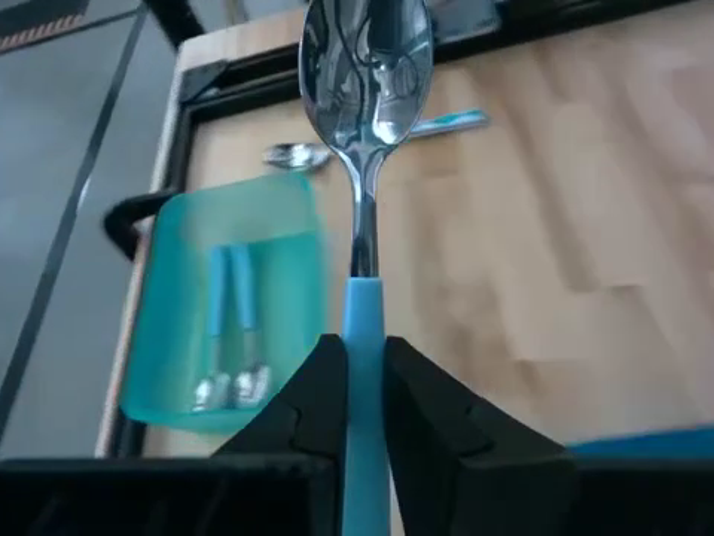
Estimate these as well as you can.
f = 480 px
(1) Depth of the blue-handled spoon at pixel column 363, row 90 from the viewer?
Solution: 10.6 cm
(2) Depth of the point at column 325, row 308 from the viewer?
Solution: 37.5 cm
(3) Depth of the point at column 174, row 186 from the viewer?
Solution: 46.0 cm
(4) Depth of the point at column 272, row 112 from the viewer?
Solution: 51.5 cm
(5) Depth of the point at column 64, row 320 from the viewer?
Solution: 152.3 cm
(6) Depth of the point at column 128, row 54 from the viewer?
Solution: 233.4 cm
